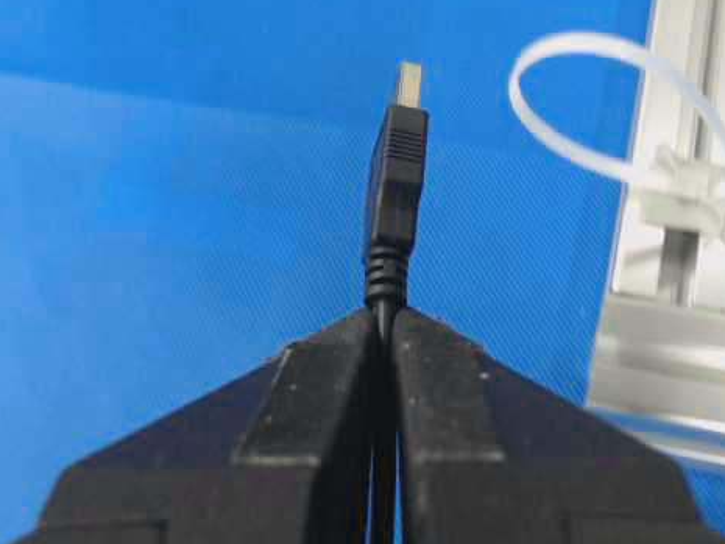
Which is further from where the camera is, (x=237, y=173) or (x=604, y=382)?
(x=237, y=173)

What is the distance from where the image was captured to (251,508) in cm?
7.3

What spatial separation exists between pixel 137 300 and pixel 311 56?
0.096 meters

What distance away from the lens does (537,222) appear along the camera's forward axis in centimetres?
28.0

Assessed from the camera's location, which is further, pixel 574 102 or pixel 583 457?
pixel 574 102

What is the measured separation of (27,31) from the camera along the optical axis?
1.107 ft

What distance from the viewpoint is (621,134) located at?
29.2 centimetres

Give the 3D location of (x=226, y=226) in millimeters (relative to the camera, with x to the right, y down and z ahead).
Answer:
(-39, -13, 290)

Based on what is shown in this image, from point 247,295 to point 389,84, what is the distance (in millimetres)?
81

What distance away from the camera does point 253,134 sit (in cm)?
30.6

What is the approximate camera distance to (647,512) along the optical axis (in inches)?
2.90

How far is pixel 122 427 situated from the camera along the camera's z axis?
0.262 metres

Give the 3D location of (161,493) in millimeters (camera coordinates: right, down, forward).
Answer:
(-15, 16, 75)

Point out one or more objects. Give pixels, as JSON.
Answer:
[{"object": "wire", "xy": [396, 173]}]

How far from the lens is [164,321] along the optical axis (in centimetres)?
27.6

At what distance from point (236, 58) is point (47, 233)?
0.081m

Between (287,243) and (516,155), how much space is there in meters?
0.071

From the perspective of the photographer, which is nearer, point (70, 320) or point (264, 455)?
point (264, 455)
